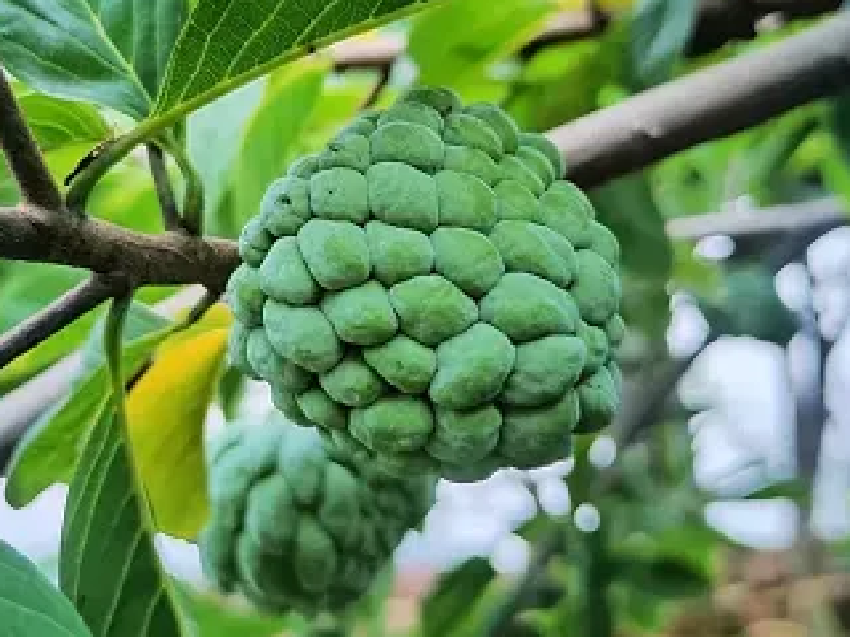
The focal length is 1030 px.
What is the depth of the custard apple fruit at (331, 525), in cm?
30.1
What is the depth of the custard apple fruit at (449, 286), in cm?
16.9
